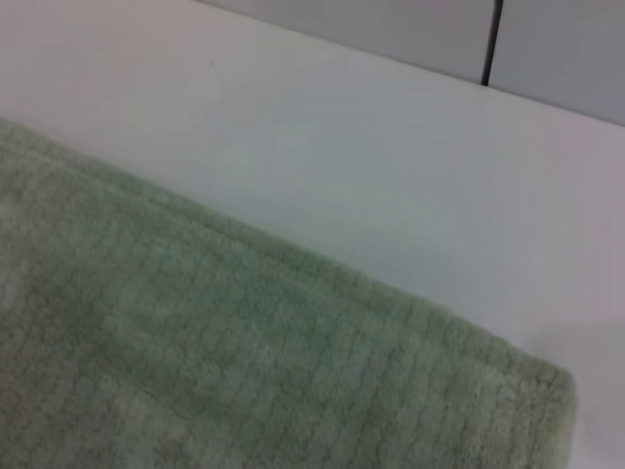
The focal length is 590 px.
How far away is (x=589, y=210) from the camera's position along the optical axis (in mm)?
274

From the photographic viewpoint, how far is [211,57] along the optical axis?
351 mm

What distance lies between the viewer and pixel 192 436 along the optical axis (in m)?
0.23

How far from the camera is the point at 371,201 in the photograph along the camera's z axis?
28.7cm

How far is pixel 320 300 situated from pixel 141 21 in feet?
0.75

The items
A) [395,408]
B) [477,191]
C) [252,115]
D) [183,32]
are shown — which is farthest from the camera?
[183,32]

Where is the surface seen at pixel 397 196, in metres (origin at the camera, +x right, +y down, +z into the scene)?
(0.038, -0.019, 0.287)

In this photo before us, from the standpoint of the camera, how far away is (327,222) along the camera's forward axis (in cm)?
28.3

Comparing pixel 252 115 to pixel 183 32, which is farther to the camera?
pixel 183 32

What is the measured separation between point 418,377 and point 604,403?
0.07 meters

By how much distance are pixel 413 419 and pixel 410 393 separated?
0.01 meters

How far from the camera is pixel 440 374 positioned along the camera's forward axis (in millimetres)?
238

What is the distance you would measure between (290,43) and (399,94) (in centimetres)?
7.7

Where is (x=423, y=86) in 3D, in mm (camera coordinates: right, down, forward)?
(57, -81, 323)

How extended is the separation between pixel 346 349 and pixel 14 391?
14.0 centimetres

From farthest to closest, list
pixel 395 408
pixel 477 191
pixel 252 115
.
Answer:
pixel 252 115 > pixel 477 191 > pixel 395 408

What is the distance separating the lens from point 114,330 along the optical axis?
260 millimetres

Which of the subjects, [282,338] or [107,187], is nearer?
[282,338]

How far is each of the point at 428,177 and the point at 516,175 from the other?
0.04 m

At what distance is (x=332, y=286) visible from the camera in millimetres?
261

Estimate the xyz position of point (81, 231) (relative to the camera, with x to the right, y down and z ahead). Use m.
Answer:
(-0.114, -0.002, 0.287)

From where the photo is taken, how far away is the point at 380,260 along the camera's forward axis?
0.27m

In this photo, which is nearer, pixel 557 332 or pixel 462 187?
pixel 557 332
